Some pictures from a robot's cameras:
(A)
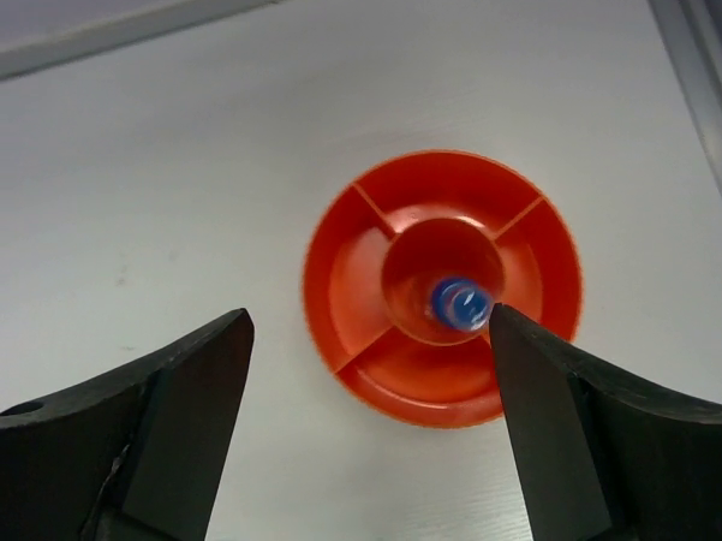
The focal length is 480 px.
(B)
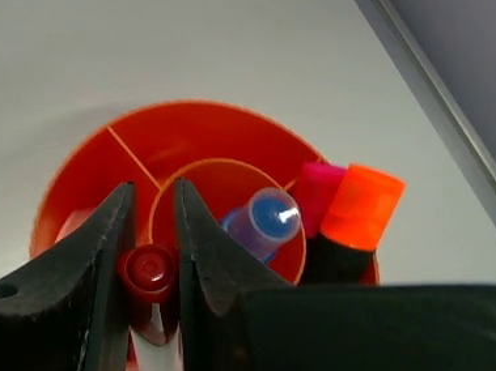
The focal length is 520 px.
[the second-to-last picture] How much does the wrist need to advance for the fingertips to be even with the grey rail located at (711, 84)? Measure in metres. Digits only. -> 0.260
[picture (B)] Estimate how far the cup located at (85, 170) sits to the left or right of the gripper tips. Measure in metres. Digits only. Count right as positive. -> -0.033
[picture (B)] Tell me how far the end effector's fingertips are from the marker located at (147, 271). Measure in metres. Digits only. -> 0.053
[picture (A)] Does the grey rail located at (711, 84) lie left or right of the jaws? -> right
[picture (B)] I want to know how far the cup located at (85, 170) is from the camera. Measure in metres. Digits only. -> 0.231
